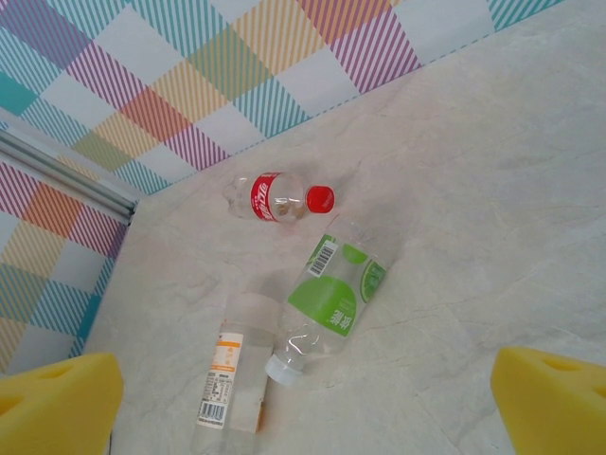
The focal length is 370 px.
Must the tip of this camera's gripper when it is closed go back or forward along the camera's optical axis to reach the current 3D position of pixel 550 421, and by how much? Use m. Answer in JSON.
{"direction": "back", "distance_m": 0.020}

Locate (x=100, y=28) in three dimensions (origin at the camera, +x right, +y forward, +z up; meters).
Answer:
(-0.258, 0.480, 0.260)

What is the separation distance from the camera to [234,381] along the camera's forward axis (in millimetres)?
341

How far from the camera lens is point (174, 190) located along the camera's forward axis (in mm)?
722

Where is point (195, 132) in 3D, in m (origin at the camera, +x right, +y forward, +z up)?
(-0.174, 0.627, 0.163)

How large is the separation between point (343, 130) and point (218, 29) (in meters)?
0.20

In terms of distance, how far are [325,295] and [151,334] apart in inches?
13.54

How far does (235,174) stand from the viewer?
61.0cm

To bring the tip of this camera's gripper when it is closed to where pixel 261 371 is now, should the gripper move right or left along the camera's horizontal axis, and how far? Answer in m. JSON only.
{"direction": "left", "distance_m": 0.037}

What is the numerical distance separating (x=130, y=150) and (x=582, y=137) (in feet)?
2.20

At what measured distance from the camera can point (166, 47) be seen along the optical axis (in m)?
0.49

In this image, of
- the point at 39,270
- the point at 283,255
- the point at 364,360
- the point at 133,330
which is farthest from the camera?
the point at 39,270

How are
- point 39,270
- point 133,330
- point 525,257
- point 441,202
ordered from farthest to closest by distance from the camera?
point 39,270, point 133,330, point 441,202, point 525,257

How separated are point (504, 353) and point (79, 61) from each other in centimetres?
63.1

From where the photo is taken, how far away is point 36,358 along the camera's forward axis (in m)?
0.66

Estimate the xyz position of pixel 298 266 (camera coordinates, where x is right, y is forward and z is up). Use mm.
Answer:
(0, 429, -44)

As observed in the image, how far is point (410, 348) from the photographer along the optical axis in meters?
0.31

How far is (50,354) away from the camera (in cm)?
67.9

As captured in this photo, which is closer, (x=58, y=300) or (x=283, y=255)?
(x=283, y=255)

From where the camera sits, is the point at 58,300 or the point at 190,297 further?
the point at 58,300

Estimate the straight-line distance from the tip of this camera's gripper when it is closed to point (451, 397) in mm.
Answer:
233

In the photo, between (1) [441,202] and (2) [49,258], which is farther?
(2) [49,258]

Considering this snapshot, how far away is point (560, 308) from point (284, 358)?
0.22 m

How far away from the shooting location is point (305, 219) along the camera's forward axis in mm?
459

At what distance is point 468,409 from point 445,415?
1.7 centimetres

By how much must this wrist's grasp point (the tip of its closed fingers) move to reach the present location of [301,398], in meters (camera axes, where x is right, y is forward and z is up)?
(0.001, 0.257, -0.125)

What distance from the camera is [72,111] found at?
0.62 m
